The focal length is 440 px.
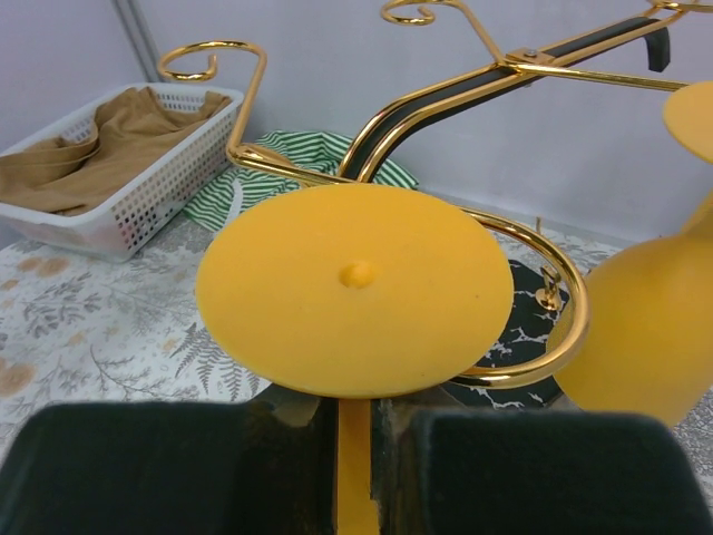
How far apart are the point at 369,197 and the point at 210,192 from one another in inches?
22.95

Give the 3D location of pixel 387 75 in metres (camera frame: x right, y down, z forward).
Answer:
(0.034, -0.255, 0.560)

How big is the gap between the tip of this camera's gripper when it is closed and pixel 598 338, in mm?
129

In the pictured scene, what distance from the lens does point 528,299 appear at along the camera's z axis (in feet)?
1.453

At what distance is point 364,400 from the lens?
84 millimetres

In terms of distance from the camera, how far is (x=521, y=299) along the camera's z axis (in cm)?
44.4

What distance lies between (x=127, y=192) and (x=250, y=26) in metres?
0.304

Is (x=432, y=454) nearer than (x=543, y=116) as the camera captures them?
Yes

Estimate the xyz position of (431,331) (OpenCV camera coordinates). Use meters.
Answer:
(0.015, 0.012, 0.091)

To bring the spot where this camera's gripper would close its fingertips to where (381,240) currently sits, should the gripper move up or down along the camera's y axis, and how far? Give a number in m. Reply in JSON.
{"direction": "up", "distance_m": 0.027}

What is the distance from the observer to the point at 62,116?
0.686 m

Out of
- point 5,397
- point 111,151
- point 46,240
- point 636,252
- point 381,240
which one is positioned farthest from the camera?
point 111,151

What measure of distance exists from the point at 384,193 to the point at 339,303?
45 millimetres

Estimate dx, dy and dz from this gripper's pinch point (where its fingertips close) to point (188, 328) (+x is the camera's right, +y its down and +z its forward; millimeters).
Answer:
(-191, 44, 337)

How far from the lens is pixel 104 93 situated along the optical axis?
72.8 centimetres

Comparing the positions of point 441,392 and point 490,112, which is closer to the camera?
point 441,392

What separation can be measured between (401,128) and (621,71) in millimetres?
359

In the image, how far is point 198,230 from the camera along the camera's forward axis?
61.1 cm

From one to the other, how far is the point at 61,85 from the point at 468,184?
64.1 centimetres

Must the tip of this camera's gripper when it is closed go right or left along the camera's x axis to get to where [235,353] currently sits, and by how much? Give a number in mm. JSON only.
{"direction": "left", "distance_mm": 24}

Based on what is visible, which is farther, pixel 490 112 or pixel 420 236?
pixel 490 112

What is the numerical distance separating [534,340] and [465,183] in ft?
0.909

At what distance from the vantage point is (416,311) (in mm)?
96

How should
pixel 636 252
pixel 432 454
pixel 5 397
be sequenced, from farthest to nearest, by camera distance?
pixel 5 397 > pixel 636 252 > pixel 432 454

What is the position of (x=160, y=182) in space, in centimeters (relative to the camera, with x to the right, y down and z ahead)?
(-26.0, -11.8, 56.5)

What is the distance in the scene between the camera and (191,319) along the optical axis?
19.45 inches

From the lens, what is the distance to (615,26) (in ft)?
0.830
